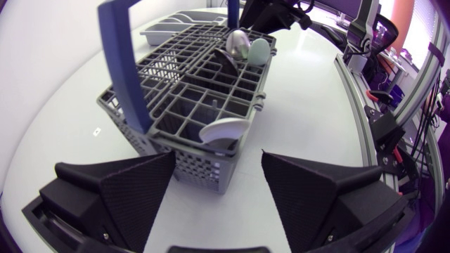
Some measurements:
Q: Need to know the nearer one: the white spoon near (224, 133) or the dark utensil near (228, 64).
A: The white spoon.
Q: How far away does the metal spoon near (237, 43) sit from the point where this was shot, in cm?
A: 15.6 centimeters.
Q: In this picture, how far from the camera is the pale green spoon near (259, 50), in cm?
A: 14.4 centimeters.
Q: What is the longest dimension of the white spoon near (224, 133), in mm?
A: 28 millimeters.
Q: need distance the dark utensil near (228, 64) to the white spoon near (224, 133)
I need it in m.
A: 0.070 meters.
